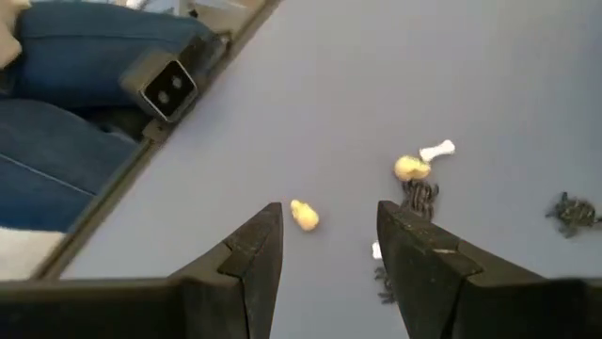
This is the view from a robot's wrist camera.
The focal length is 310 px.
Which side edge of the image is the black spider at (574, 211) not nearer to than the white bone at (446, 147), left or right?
left
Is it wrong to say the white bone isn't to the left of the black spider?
yes
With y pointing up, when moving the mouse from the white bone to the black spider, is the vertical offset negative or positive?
negative
